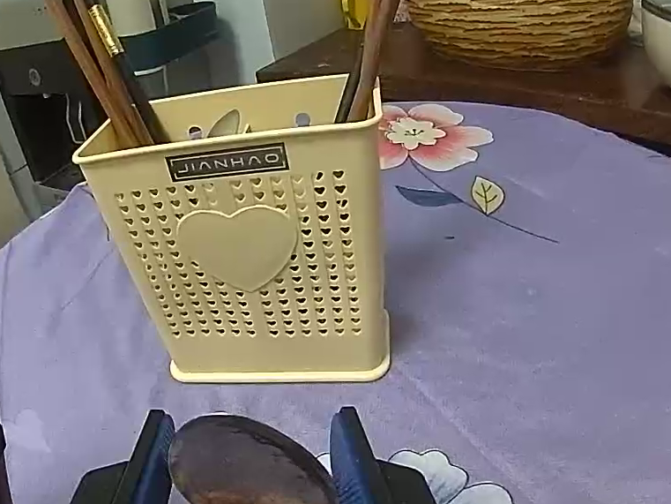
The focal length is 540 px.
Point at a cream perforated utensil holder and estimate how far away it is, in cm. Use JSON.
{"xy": [248, 241], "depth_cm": 25.1}
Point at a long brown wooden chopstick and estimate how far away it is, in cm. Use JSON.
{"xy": [77, 45], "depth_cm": 25.9}
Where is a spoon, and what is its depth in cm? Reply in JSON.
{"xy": [253, 480], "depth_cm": 10.4}
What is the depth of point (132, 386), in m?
0.333
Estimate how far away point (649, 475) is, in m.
0.199
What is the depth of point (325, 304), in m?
0.272
